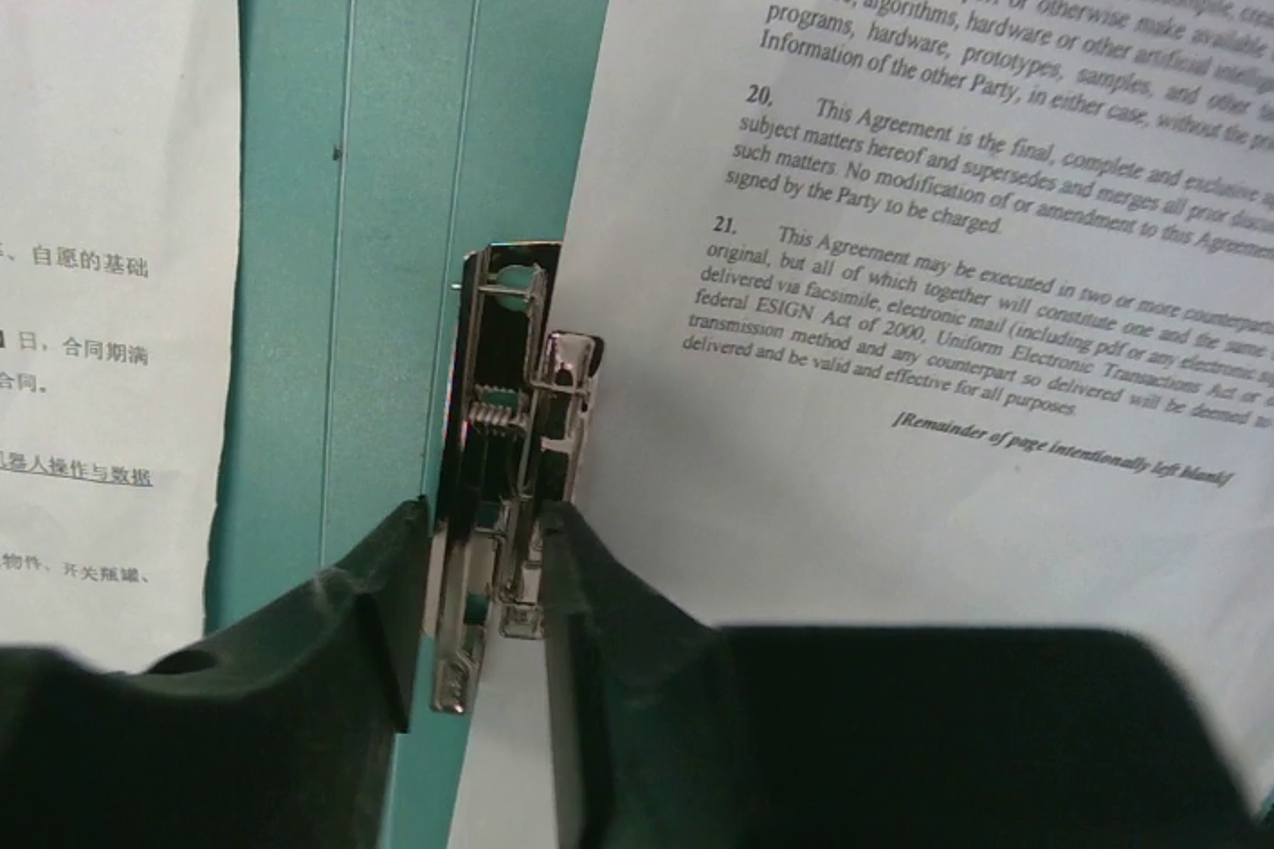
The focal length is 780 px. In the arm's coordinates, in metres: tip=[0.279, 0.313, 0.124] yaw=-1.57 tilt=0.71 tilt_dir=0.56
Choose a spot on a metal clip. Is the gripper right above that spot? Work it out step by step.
Metal clip: pixel (523, 372)
Where the gripper would land: (492, 507)
Gap right in the picture ≈ 0.005 m
Gap up in the picture ≈ 0.026 m
Picture right, in the arm's axes = (cos(yaw), sin(yaw)) = (cos(-1.57), sin(-1.57)) = (0.001, -1.000)
Picture up, in the arm's axes = (-sin(yaw), cos(yaw)) = (1.000, 0.001)
Move = gap right × picture right + gap up × picture up = 0.005 × (0.001, -1.000) + 0.026 × (1.000, 0.001) = (0.026, -0.005) m
Target = tip + move = (0.279, 0.313) + (0.026, -0.005) = (0.305, 0.308) m
Distance to move = √(0.026² + (-0.005)²) = 0.026 m
Lined up (within 0.02 m)? 0.026 ≥ 0.02, so no
